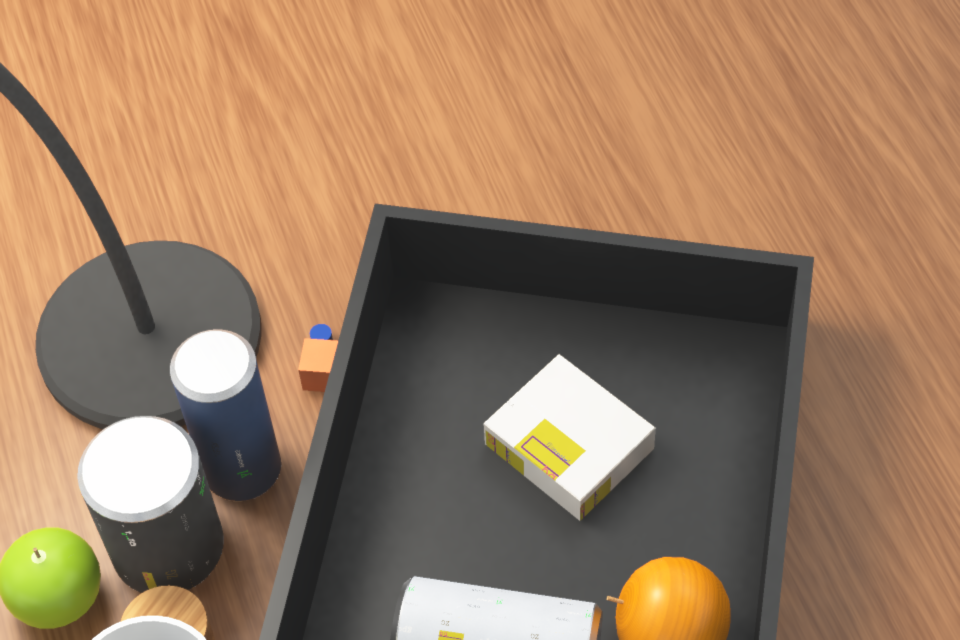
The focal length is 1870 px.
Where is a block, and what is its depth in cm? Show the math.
Position in the image: (316, 363)
Edges: (311, 390), (321, 340)
Span in the image = √((321 - 311)² + (390 - 340)²) = 51 px
Physical span ≈ 3.5 cm
Distance = focal length × physical span / span in the image = 1870 × 3.5 / 51 = 128.3 cm
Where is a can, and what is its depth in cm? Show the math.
Position in the image: (151, 503)
Edges: (97, 528), (207, 484)
Span in the image = √((207 - 97)² + (528 - 484)²) = 118 px
Physical span ≈ 7.1 cm
Distance = focal length × physical span / span in the image = 1870 × 7.1 / 118 = 112.5 cm
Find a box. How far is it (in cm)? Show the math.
Position in the image: (569, 436)
Edges: (517, 393), (622, 478)
Span in the image = √((622 - 517)² + (478 - 393)²) = 135 px
Physical span ≈ 9.0 cm
Distance = focal length × physical span / span in the image = 1870 × 9.0 / 135 = 124.7 cm
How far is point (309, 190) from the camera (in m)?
1.391
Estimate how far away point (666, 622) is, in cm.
111.0
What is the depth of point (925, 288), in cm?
132.2
